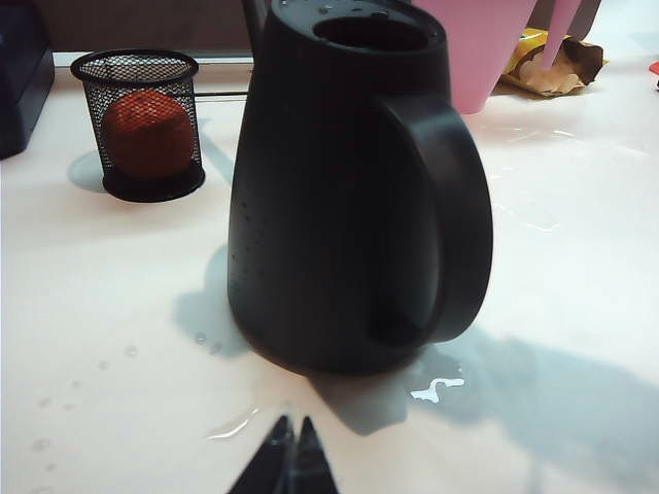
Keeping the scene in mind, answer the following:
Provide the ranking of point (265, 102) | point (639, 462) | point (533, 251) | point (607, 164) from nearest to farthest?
point (265, 102) → point (639, 462) → point (533, 251) → point (607, 164)

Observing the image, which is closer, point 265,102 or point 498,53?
point 265,102

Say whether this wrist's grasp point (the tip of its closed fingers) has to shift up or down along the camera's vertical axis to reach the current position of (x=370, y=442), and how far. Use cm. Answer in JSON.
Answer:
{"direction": "down", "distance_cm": 5.8}

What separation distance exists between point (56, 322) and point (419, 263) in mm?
214

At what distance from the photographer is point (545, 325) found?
12.00 inches

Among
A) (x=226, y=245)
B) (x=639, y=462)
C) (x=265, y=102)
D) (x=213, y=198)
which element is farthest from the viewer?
(x=213, y=198)

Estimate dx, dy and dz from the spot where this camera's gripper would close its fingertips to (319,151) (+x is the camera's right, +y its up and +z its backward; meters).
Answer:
(0.001, 0.079, -0.103)

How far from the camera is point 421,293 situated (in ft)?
0.804

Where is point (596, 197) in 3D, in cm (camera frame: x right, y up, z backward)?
(24.8, 4.9, -45.1)

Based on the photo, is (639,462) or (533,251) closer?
(639,462)

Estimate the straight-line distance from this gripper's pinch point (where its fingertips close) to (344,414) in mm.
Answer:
155

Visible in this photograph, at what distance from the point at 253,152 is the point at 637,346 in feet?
0.865

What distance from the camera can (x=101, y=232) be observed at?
0.349 metres

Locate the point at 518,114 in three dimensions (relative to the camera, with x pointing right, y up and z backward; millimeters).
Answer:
(236, 176, -616)

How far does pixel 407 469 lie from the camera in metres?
0.221

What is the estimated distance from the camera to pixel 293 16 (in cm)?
20.3

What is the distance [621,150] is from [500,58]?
177mm

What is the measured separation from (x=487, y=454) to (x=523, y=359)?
7.1 cm

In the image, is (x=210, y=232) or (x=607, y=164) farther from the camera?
(x=607, y=164)

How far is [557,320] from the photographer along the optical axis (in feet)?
1.017

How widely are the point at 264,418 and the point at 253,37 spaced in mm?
261

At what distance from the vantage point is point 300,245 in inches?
8.63

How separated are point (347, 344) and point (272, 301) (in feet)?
0.147

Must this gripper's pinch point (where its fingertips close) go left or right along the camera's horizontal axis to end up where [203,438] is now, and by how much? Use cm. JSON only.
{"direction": "left", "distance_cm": 5.6}

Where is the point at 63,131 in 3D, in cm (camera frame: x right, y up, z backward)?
(-27.9, 11.9, -47.6)

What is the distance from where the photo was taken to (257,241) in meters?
0.234

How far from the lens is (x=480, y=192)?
0.171 m
